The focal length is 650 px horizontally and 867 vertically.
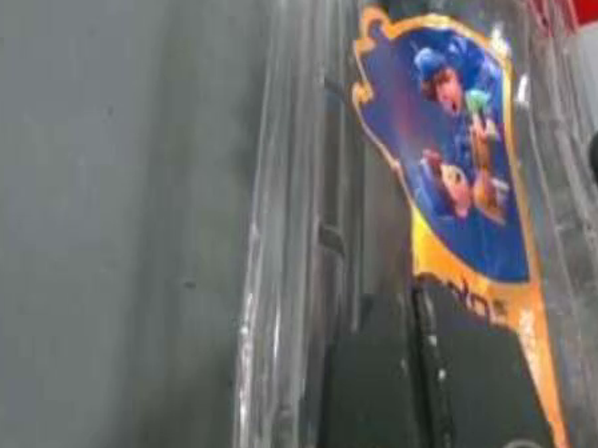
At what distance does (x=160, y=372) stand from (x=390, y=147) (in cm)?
7.6

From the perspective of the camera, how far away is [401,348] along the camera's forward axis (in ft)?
0.397

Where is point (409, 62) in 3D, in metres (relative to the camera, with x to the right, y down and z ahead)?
(0.031, -0.034, 0.183)

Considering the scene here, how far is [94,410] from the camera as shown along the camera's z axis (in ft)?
0.335

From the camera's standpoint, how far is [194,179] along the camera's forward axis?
13.7cm

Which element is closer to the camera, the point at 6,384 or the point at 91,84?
the point at 6,384

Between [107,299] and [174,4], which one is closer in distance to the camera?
[107,299]

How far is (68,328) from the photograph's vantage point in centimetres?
10.5

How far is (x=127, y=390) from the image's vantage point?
0.352 ft

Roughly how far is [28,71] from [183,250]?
36mm

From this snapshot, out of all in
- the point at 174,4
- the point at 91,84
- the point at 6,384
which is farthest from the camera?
the point at 174,4

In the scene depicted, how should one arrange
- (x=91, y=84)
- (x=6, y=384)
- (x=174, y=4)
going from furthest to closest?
(x=174, y=4) > (x=91, y=84) > (x=6, y=384)

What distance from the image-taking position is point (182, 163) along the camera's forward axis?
0.450ft

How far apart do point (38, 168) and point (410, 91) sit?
0.099 metres

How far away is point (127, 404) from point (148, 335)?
0.036 feet

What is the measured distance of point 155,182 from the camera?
0.130 m

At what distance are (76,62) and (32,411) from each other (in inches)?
2.18

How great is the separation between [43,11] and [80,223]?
3.6cm

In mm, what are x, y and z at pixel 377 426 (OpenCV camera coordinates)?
(13, 25, 105)

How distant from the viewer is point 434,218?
161 mm

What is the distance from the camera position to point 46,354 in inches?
3.98

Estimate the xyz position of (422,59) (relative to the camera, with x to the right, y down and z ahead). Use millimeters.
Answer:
(36, -36, 187)
